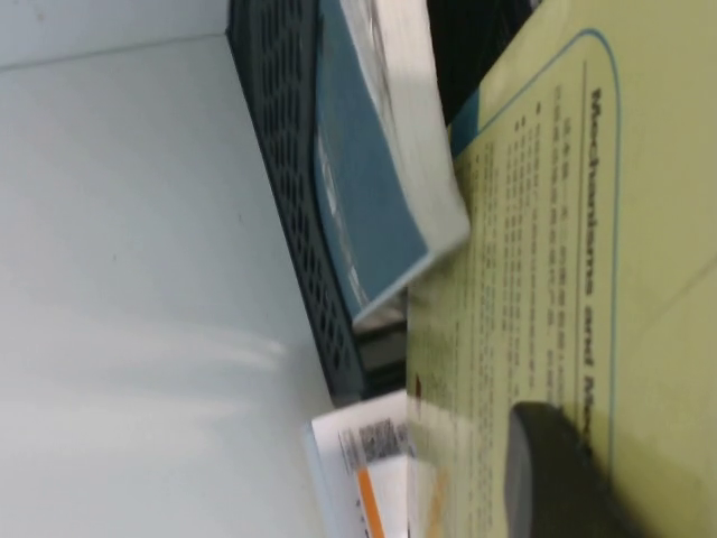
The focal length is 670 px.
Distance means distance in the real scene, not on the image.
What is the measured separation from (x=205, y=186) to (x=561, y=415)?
1.330ft

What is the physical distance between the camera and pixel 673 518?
0.261ft

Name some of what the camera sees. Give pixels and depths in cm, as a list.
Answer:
- stand [290, 167]: 39.7 cm
- yellow cover [583, 246]: 10.5 cm

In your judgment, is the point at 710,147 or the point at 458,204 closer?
the point at 710,147

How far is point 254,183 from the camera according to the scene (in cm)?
48.7

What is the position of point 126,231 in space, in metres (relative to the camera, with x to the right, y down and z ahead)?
(-0.153, -0.031, 0.457)

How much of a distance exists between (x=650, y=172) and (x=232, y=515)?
39.9 cm

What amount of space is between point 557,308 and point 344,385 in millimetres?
315

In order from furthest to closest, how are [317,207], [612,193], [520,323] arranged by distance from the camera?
[317,207]
[520,323]
[612,193]

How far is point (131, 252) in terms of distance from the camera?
0.455 meters

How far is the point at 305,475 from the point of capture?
448mm

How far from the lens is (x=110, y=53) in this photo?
0.477 metres

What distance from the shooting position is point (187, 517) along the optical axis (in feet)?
1.396

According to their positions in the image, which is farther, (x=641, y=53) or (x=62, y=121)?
(x=62, y=121)

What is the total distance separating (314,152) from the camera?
0.342 m

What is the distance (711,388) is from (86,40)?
470mm

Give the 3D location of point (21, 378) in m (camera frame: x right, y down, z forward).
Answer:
(-0.205, 0.062, 0.422)

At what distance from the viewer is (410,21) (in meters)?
0.181
